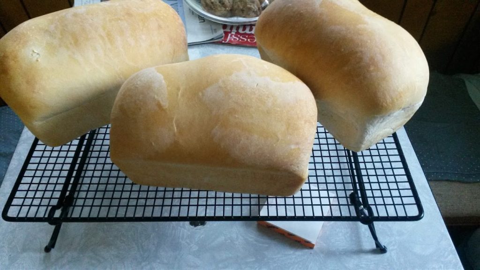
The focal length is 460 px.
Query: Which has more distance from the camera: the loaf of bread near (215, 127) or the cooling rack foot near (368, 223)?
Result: The cooling rack foot.
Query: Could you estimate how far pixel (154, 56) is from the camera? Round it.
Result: Around 54 cm.
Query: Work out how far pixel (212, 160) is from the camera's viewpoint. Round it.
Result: Around 45 cm.
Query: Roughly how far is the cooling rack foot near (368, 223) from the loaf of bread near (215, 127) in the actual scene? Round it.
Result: Around 23 cm.
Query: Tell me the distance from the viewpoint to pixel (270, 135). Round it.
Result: Around 45 cm.
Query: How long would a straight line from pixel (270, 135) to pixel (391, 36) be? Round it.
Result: Around 17 cm.
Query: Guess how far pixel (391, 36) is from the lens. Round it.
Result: Around 49 cm.
